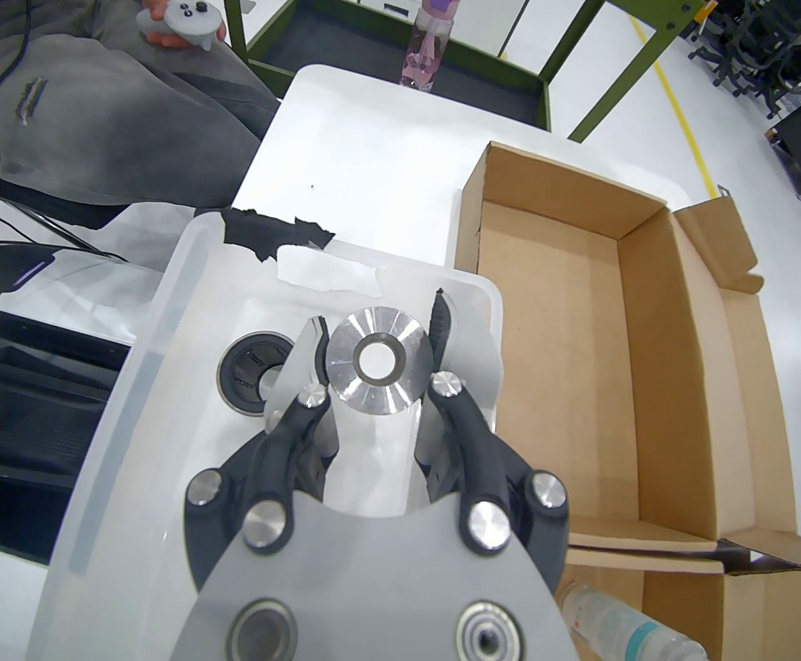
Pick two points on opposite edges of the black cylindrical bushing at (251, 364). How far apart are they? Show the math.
True span ~ 4.9 cm
Opposite edges: (232, 407), (266, 331)
Span in pixels = sqrt((266 - 232)**2 + (407 - 331)**2) = 83 px
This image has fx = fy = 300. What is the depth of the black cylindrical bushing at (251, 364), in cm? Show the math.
Distance = focal length * true span / span in pixels = 300 * 4.9 / 83 = 17.7 cm
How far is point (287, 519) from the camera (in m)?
0.057
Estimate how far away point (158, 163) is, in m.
0.352
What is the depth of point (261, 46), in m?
0.582
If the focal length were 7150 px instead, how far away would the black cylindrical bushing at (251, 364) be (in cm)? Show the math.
Distance = focal length * true span / span in pixels = 7150 * 4.9 / 83 = 422.1 cm
